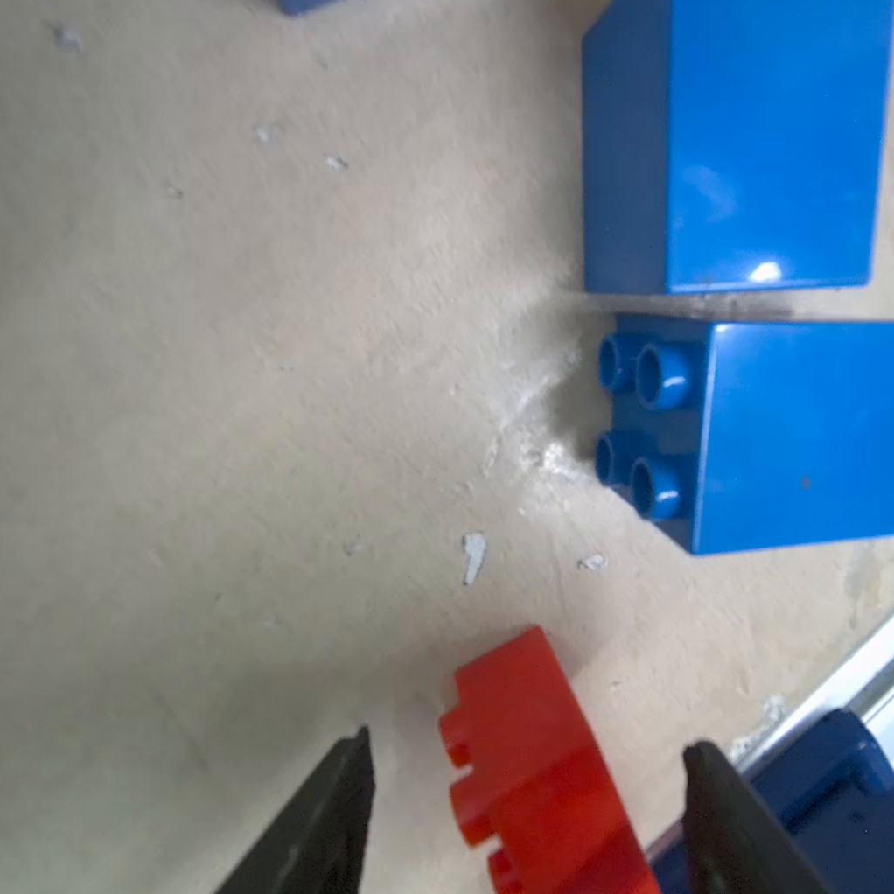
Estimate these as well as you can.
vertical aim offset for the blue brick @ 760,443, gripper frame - up: 5.0 cm
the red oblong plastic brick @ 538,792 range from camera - 8.4 cm
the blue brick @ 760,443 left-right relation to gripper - right
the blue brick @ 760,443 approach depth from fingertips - 1.4 cm
